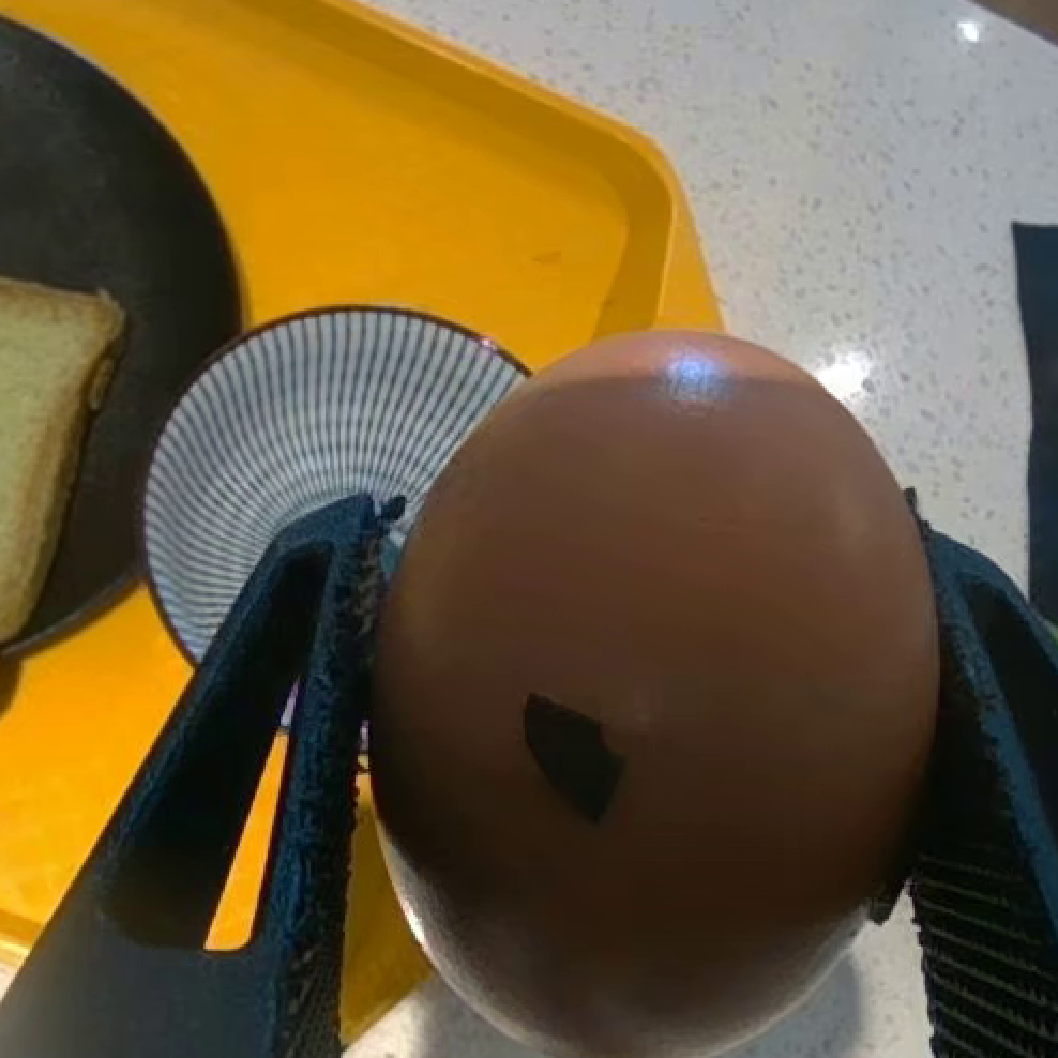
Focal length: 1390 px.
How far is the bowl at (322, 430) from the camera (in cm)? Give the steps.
True size ≈ 10.0 cm
Edge pixels: (147, 548), (469, 332)
Size in the image = sqrt((469 - 147)^2 + (548 - 332)^2) = 388 px
Distance = focal length * true size / size in the image = 1390 * 10.0 / 388 = 35.8 cm
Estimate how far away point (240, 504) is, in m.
0.37
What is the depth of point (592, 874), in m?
0.09
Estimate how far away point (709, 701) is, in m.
0.09
